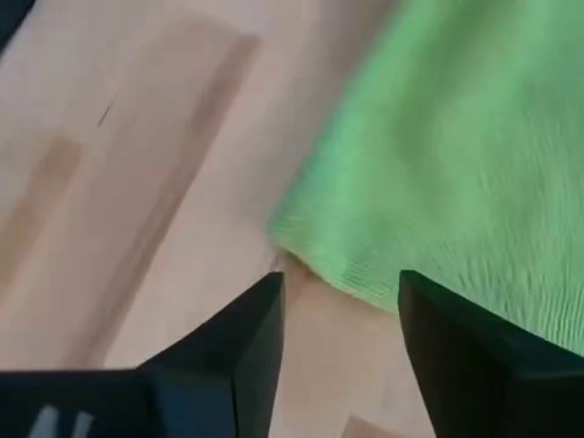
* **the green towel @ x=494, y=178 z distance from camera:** 0.136 meters
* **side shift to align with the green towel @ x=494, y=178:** right by 0.056 meters
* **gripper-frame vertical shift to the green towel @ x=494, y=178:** up by 0.022 meters
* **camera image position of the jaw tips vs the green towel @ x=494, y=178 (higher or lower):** lower
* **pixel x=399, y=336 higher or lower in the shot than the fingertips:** lower
